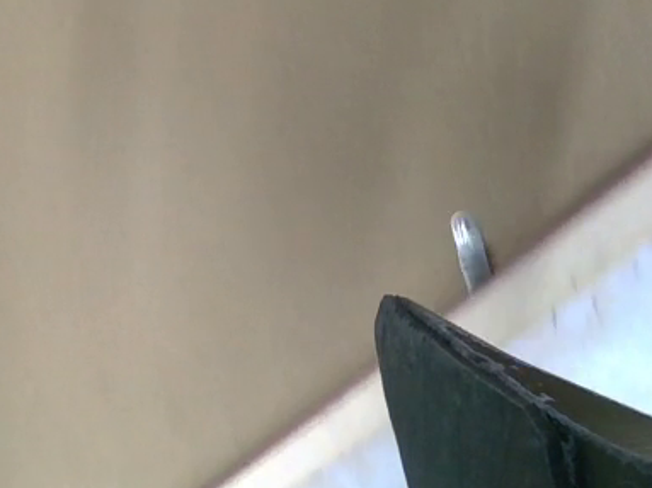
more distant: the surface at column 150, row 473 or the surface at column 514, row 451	surface at column 150, row 473
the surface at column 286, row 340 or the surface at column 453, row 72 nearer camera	surface at column 453, row 72
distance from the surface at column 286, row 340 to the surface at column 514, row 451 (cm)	17.1
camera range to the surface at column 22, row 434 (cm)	30.3
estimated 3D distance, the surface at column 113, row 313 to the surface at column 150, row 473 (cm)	6.6
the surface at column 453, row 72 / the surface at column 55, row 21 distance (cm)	14.8
